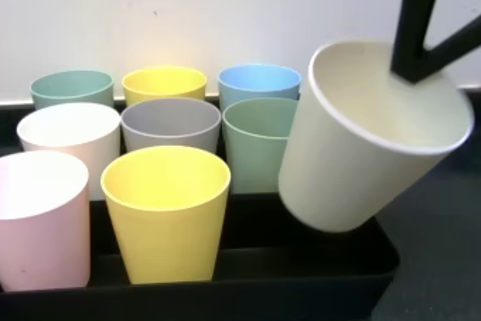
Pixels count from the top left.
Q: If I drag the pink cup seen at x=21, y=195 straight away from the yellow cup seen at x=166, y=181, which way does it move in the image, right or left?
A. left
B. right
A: A
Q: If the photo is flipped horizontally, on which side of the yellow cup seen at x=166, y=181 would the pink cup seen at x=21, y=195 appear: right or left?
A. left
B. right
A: B
